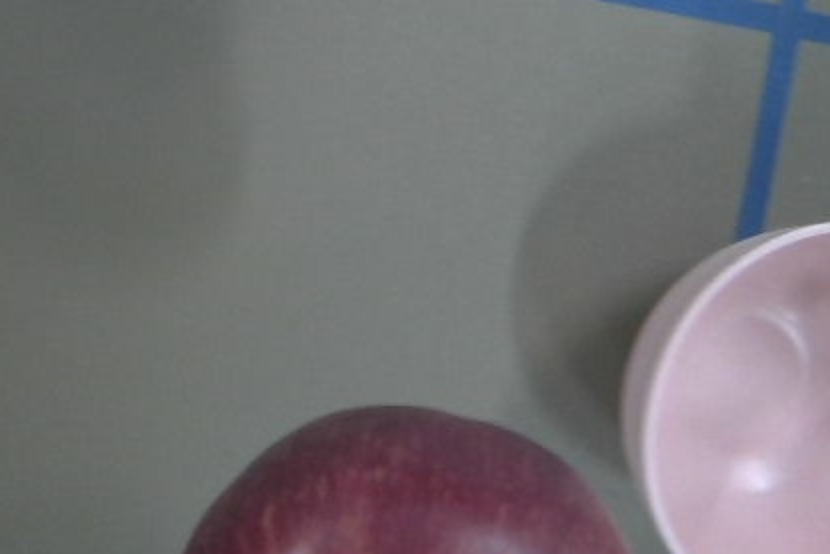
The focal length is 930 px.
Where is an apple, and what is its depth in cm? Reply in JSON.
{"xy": [411, 533], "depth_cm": 12.8}
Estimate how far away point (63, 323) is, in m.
0.299
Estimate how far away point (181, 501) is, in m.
0.304
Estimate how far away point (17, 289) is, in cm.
29.7
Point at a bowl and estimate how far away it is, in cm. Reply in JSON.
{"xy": [817, 431], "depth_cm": 31.0}
